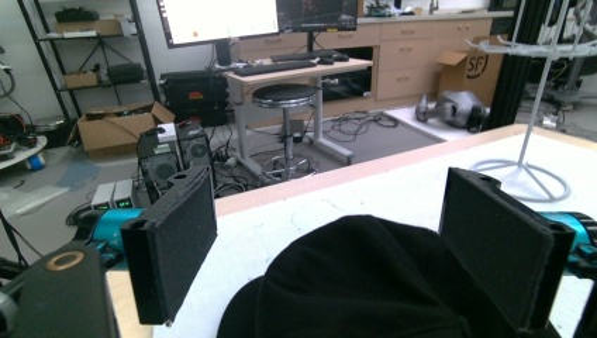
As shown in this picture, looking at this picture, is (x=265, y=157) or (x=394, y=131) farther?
(x=394, y=131)

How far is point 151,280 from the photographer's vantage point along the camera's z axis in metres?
0.07

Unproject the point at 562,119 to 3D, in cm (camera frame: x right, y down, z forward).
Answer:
(230.1, -43.7, 264.6)

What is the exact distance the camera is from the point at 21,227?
1574mm

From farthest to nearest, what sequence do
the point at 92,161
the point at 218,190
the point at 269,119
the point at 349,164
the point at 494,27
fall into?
the point at 494,27
the point at 269,119
the point at 92,161
the point at 349,164
the point at 218,190

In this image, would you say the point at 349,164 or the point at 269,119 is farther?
the point at 269,119

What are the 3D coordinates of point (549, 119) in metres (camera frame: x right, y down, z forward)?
(2.197, -0.438, 2.654)

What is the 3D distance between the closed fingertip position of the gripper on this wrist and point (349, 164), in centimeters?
191.2

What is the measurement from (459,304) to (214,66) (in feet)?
5.58

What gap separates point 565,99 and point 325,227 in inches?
152.50

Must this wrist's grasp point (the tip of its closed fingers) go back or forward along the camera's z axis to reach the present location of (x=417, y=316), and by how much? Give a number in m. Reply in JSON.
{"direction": "forward", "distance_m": 0.098}

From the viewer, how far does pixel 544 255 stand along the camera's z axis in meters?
0.06

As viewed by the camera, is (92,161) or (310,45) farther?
(92,161)

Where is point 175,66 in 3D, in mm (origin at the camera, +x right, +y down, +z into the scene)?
(-1144, -946, 2820)

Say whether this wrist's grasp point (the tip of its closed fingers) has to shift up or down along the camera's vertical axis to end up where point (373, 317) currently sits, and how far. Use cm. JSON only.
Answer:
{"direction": "down", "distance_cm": 9.4}

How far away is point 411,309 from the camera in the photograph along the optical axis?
0.707ft

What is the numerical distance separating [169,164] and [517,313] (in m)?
1.52

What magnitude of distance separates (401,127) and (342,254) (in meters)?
2.51

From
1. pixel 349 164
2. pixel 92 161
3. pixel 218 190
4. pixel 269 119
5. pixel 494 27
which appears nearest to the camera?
pixel 218 190

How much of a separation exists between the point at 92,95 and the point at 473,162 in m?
3.07

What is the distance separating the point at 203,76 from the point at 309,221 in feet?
8.21

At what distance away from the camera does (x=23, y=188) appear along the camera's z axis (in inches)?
76.81

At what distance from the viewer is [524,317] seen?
6.5 cm

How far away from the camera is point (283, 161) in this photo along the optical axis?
176.7 centimetres

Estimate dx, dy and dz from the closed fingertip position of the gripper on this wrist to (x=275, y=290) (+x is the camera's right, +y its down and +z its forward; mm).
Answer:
(-27, 82, 110)

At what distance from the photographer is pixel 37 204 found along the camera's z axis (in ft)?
5.76

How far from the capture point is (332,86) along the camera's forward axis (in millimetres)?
2887
